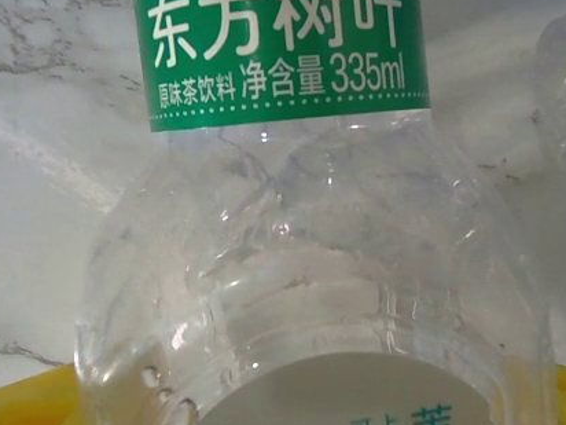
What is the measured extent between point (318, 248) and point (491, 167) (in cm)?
5.4

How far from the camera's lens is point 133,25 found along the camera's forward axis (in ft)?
0.337

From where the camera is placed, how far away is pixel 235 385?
0.209ft

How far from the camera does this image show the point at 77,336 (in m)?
0.115

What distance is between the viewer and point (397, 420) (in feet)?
0.203

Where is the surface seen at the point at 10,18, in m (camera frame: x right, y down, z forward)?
(-0.051, -0.036, 0.104)

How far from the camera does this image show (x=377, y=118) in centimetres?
7.9

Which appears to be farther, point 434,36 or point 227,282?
point 434,36

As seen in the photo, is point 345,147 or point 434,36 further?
point 434,36

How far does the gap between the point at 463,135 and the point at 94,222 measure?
0.249 ft

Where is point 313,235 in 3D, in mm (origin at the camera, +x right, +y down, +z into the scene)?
(4, 3, 71)

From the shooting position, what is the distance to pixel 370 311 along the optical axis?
0.066 m

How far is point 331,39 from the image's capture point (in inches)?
2.90

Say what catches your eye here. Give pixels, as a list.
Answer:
- clear plastic bottle (283, 248)

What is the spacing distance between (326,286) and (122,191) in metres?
0.058

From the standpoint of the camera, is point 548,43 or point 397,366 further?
point 548,43

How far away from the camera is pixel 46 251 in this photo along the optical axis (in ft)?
0.377
